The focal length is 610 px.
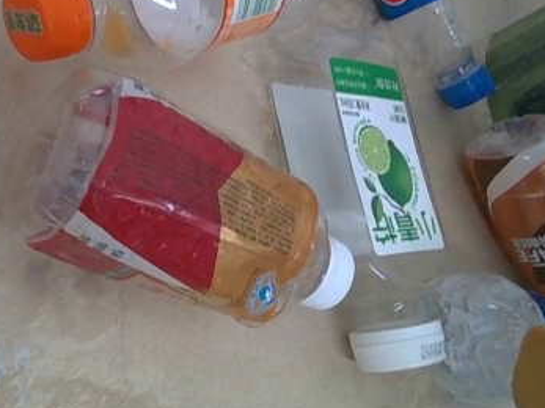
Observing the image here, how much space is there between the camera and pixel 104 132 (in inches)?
6.91

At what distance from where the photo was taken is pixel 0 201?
0.675 feet

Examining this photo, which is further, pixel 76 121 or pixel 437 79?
pixel 437 79

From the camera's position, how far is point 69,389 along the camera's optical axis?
209 millimetres

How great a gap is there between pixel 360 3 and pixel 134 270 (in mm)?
266

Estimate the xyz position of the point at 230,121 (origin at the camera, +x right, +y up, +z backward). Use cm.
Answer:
(-2.0, 3.9, -28.8)

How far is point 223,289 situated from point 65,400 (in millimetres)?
65

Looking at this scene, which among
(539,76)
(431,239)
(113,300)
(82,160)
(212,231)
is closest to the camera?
(82,160)

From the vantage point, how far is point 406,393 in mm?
324

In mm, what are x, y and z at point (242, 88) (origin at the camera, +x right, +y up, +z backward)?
(-15, 57, -299)

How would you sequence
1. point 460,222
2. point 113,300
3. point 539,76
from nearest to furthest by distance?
point 113,300, point 460,222, point 539,76

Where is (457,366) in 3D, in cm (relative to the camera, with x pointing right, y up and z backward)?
(8.3, -7.3, -29.8)

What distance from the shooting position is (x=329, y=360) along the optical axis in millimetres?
294

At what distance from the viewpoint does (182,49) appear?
0.737 feet

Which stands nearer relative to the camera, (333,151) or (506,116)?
(333,151)

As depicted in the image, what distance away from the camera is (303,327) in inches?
11.33

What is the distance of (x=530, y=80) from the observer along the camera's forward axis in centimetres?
44.8

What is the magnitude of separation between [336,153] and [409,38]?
157mm

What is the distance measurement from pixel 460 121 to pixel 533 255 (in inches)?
3.90

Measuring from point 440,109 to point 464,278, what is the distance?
0.487ft

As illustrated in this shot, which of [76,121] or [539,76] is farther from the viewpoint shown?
[539,76]

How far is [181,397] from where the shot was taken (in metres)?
0.237

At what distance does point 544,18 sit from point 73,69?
0.362 meters
